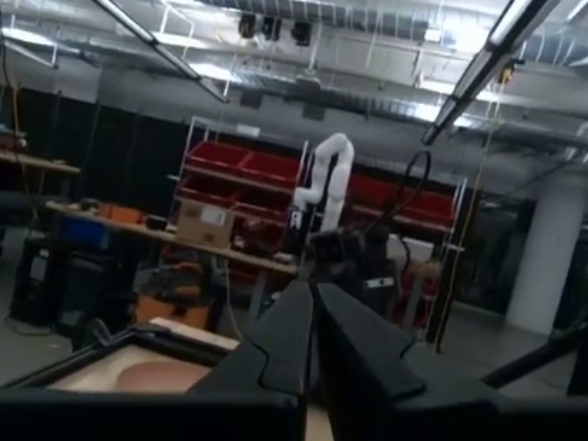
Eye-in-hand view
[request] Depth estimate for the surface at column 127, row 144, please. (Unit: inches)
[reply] 176.8 inches from the camera.
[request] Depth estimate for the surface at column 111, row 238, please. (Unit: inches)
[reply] 139.8 inches from the camera.
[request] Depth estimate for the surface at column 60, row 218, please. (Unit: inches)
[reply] 142.0 inches from the camera.
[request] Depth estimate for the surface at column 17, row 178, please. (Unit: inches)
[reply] 156.3 inches from the camera.
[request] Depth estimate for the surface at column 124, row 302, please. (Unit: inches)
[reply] 125.7 inches from the camera.
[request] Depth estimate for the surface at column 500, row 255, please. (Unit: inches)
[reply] 189.5 inches from the camera.
